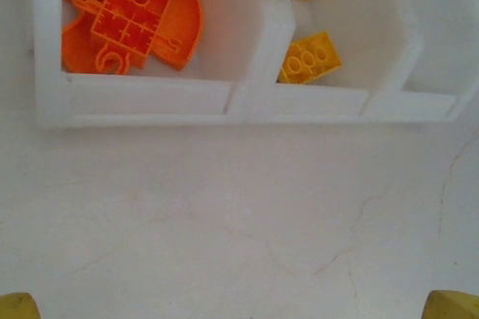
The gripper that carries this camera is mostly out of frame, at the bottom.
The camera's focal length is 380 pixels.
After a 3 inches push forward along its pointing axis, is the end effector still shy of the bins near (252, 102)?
yes
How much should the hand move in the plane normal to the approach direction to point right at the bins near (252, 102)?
0.6 inches to the right, 0.3 inches up
